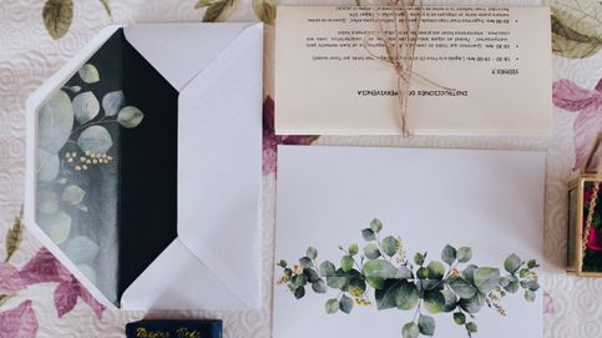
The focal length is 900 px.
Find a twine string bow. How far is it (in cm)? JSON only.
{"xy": [399, 48], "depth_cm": 53.5}
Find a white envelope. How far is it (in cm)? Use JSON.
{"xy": [200, 166], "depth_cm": 53.5}
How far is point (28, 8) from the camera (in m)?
0.551
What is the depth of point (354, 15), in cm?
53.9
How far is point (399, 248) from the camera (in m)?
0.537
